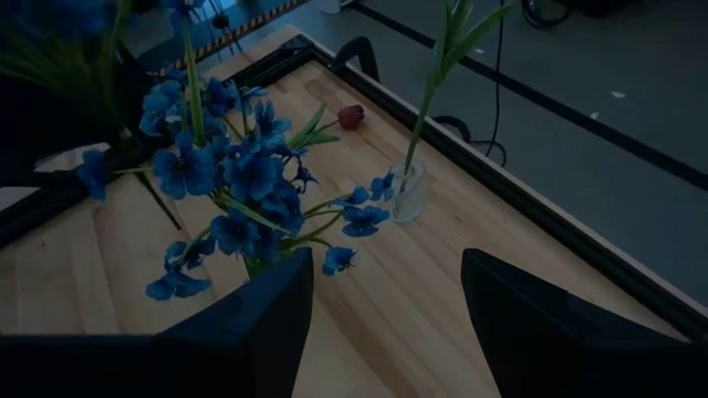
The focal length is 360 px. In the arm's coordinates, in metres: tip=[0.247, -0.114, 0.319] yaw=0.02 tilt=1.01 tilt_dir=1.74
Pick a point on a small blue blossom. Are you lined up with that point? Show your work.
Small blue blossom: at (185, 171)
Spot straight below the gripper: below the image
Gap right in the image ≈ -0.125 m
Gap up in the image ≈ 0.092 m
Image right, in the arm's axes = (cos(yaw), sin(yaw)) = (cos(0.02), sin(0.02)) = (1.000, 0.020)
Image up, in the arm's axes = (-sin(yaw), cos(yaw)) = (-0.020, 1.000)
Move = gap right · image right + gap up · image up = -0.125 · (1.000, 0.020) + 0.092 · (-0.020, 1.000) = (-0.127, 0.089) m
Goal = tip + move = (0.247, -0.114) + (-0.127, 0.089) = (0.120, -0.025) m
Distance to move = √((-0.127)² + 0.089²) = 0.155 m
Lined up (within 0.02 m)? 0.155 ≥ 0.02, so no
